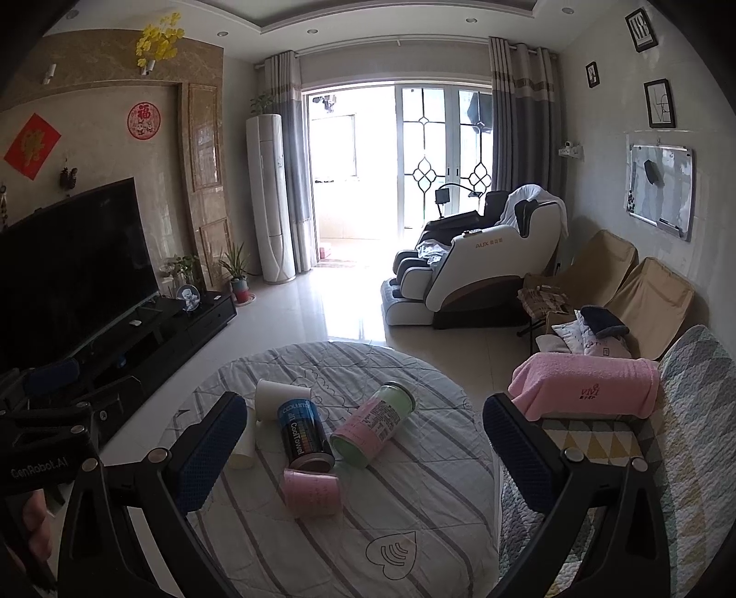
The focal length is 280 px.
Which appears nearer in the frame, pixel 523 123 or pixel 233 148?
pixel 523 123

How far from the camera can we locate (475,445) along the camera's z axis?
1.277ft

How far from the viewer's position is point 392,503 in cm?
31.5

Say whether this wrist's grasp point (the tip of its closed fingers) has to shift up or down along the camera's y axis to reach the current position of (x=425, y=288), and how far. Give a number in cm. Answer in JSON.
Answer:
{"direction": "up", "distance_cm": 21.7}

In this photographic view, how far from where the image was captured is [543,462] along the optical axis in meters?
0.063

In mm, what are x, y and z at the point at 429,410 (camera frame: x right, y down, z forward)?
(113, 162, 457)

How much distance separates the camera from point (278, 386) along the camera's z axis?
1.426 feet

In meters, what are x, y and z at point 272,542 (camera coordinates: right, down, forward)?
(-0.114, 0.285, 0.258)

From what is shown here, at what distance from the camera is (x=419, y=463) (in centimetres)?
36.8

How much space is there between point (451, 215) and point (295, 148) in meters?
1.659

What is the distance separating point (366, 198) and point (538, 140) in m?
2.026

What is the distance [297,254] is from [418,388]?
2.728 metres

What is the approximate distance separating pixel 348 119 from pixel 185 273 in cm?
246.2

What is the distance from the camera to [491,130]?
2.147 metres

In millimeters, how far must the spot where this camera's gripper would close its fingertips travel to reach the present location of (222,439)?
68

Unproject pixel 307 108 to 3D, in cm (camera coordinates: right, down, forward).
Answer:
(-59.6, -224.2, 243.3)

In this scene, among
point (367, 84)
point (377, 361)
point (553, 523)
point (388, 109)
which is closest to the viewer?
point (553, 523)

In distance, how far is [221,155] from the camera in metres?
1.988

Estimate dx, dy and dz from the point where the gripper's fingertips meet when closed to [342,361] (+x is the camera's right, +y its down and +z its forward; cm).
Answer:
(-4.3, 6.0, 45.7)

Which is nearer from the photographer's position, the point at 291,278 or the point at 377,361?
the point at 377,361

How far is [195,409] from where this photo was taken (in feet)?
1.490

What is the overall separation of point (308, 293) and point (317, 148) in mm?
1861

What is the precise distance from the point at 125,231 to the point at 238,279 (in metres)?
1.211

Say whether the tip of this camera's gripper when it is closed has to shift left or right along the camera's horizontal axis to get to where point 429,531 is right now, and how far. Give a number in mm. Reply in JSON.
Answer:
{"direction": "right", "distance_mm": 82}

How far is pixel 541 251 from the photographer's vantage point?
65.95 inches

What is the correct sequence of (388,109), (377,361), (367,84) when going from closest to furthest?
1. (377,361)
2. (367,84)
3. (388,109)

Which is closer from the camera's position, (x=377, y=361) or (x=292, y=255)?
(x=377, y=361)
